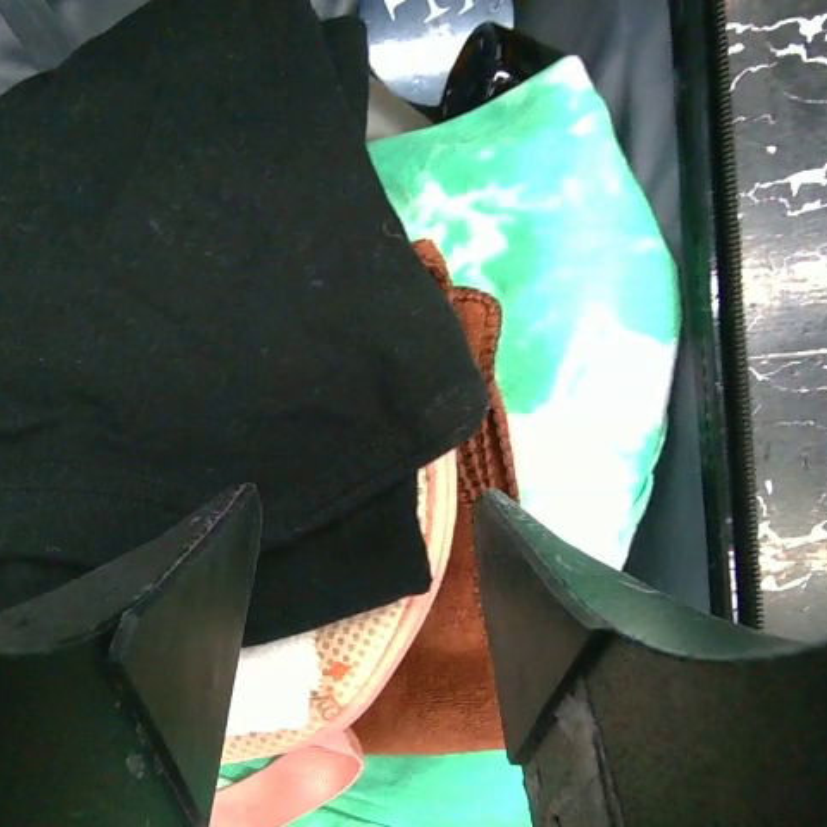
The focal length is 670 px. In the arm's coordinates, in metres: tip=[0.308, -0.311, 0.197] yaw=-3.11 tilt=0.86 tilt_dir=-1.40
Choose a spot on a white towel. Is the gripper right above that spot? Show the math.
White towel: pixel (276, 684)
Where the gripper would land: (373, 498)
Error right in the image ~ -0.029 m
Error up in the image ~ -0.054 m
Image right, in the arm's axes = (cos(yaw), sin(yaw)) = (cos(-3.11), sin(-3.11)) = (-1.000, -0.032)
Image up, in the arm's axes = (-sin(yaw), cos(yaw)) = (0.032, -1.000)
Move = error right * image right + error up * image up = -0.029 * (-1.000, -0.032) + (-0.054) * (0.032, -1.000) = (0.027, 0.055) m
New position = tip + move = (0.308, -0.311) + (0.027, 0.055) = (0.335, -0.256) m
Distance to move = sqrt(0.027**2 + 0.055**2) = 0.061 m
Lined up (within 0.02 m)? 0.061 >= 0.02, so no
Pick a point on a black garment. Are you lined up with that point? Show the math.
Black garment: pixel (126, 292)
Where the gripper would land: (373, 498)
Error right in the image ~ -0.070 m
Error up in the image ~ 0.053 m
Image right, in the arm's axes = (cos(yaw), sin(yaw)) = (cos(-3.11), sin(-3.11)) = (-1.000, -0.032)
Image up, in the arm's axes = (-sin(yaw), cos(yaw)) = (0.032, -1.000)
Move = error right * image right + error up * image up = -0.070 * (-1.000, -0.032) + 0.053 * (0.032, -1.000) = (0.072, -0.051) m
New position = tip + move = (0.308, -0.311) + (0.072, -0.051) = (0.380, -0.362) m
Distance to move = sqrt(0.072**2 + (-0.051)**2) = 0.088 m
Lined up (within 0.02 m)? 0.088 >= 0.02, so no
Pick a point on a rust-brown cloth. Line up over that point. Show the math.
Rust-brown cloth: pixel (436, 707)
Where the gripper would land: (373, 498)
Error right in the image ~ 0.013 m
Error up in the image ~ -0.073 m
Image right, in the arm's axes = (cos(yaw), sin(yaw)) = (cos(-3.11), sin(-3.11)) = (-1.000, -0.032)
Image up, in the arm's axes = (-sin(yaw), cos(yaw)) = (0.032, -1.000)
Move = error right * image right + error up * image up = 0.013 * (-1.000, -0.032) + (-0.073) * (0.032, -1.000) = (-0.015, 0.073) m
New position = tip + move = (0.308, -0.311) + (-0.015, 0.073) = (0.293, -0.238) m
Distance to move = sqrt((-0.015)**2 + 0.073**2) = 0.075 m
Lined up before moving (within 0.02 m)? 0.075 >= 0.02, so no
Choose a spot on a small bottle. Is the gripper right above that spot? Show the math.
Small bottle: pixel (498, 59)
Where the gripper would land: (373, 498)
Error right in the image ~ 0.032 m
Error up in the image ~ 0.147 m
Image right, in the arm's axes = (cos(yaw), sin(yaw)) = (cos(-3.11), sin(-3.11)) = (-1.000, -0.032)
Image up, in the arm's axes = (-sin(yaw), cos(yaw)) = (0.032, -1.000)
Move = error right * image right + error up * image up = 0.032 * (-1.000, -0.032) + 0.147 * (0.032, -1.000) = (-0.027, -0.148) m
New position = tip + move = (0.308, -0.311) + (-0.027, -0.148) = (0.281, -0.459) m
Distance to move = sqrt((-0.027)**2 + (-0.148)**2) = 0.150 m
Lined up (within 0.02 m)? 0.150 >= 0.02, so no
